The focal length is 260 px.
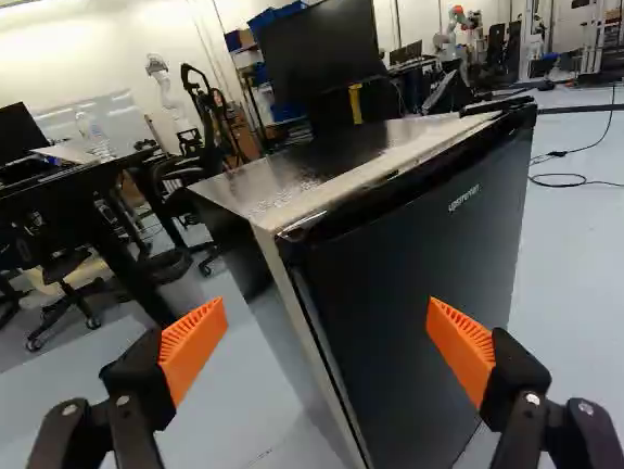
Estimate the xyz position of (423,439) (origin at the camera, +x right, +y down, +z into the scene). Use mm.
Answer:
(201, 369, 431)

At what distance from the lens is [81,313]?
6.086 ft

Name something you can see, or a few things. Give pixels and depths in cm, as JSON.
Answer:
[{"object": "fridge door", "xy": [411, 267], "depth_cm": 28.4}, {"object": "small fridge", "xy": [334, 170], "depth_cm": 32.9}, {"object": "hinge cap", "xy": [504, 106], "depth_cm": 39.9}]

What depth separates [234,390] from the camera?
93.3cm

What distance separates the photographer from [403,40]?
5.983 m

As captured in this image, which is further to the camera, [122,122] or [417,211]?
[122,122]

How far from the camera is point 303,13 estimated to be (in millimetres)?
2506

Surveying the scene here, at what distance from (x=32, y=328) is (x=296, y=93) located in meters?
3.304

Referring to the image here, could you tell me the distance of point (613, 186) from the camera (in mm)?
1494

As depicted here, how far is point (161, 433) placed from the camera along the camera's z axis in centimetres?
86.6

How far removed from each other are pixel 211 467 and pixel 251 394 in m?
0.219

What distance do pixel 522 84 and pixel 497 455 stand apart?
27.309 feet

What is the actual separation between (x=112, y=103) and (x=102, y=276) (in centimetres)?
293.4

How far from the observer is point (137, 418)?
0.316ft

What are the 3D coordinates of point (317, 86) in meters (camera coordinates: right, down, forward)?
(0.071, -1.740, 3.144)

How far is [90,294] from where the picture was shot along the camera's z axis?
192.4 centimetres

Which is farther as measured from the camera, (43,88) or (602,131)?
(43,88)

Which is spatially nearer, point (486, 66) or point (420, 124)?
point (420, 124)
